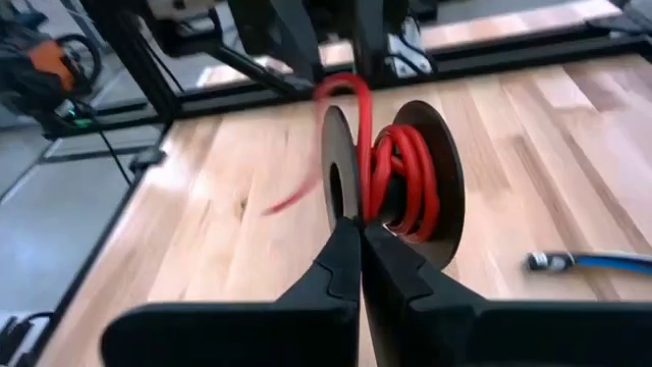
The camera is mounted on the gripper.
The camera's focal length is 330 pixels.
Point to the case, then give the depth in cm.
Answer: No case in view, so I can't say.
